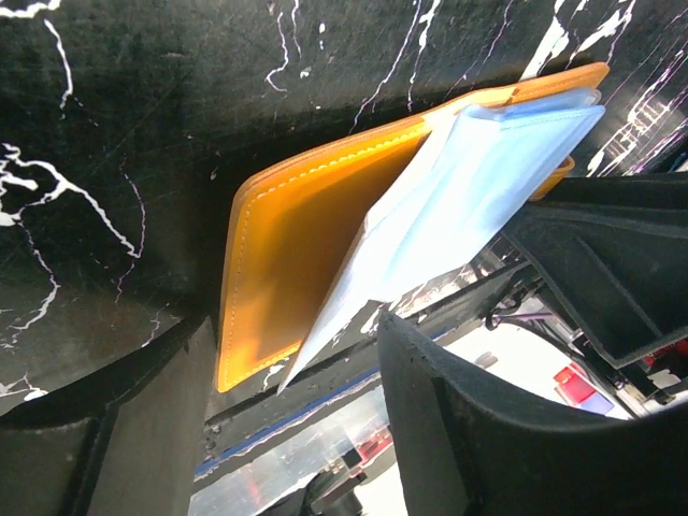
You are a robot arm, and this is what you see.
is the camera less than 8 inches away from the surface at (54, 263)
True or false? True.
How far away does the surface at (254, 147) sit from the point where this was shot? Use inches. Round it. 4 inches.
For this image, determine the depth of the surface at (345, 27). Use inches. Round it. 4 inches.
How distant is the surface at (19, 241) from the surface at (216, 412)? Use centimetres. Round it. 17 centimetres.
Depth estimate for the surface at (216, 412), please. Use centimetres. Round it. 24 centimetres.
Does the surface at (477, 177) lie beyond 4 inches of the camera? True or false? True.
